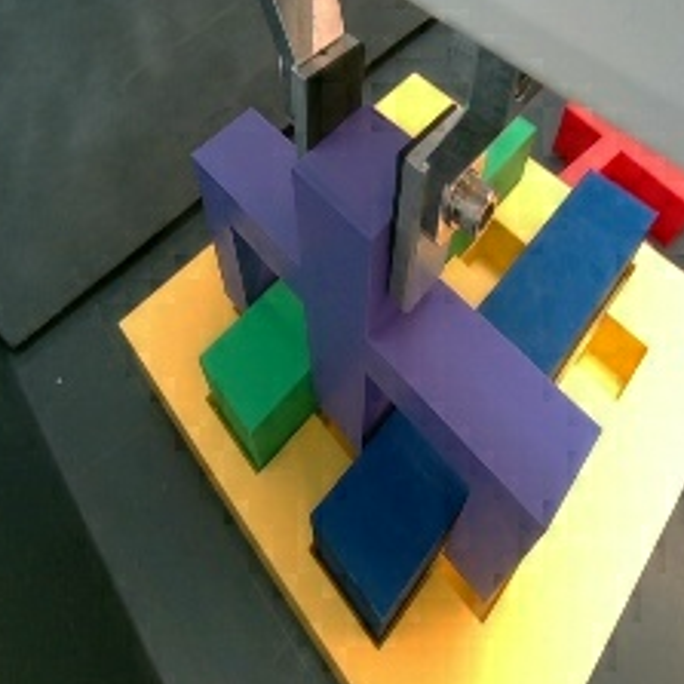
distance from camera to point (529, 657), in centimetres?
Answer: 17.8 cm
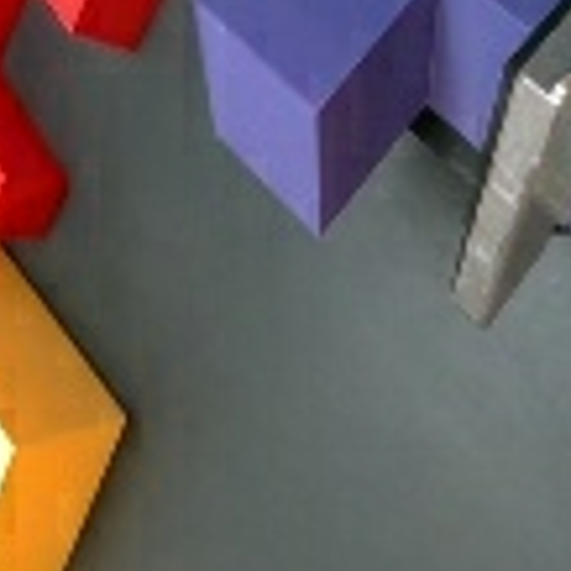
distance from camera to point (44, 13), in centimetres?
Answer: 29.3 cm
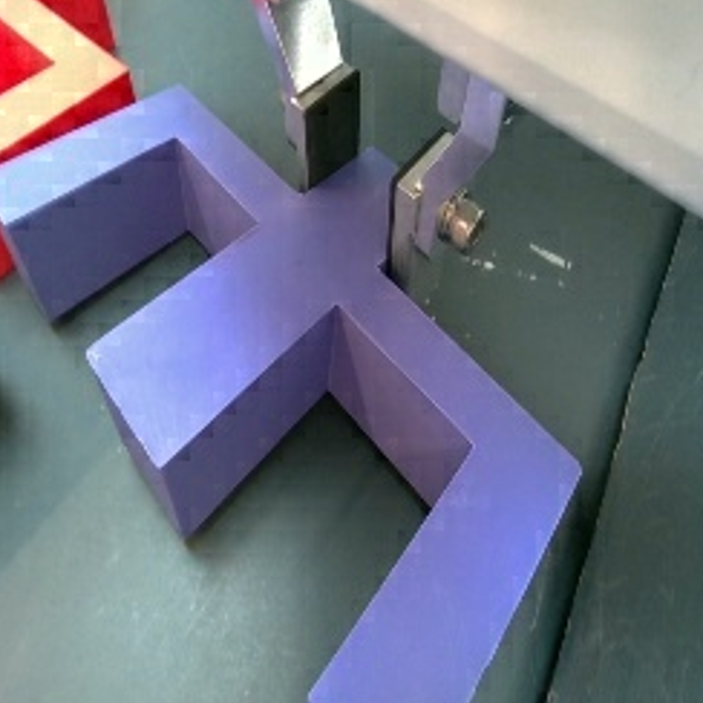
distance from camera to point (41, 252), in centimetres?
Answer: 13.1 cm
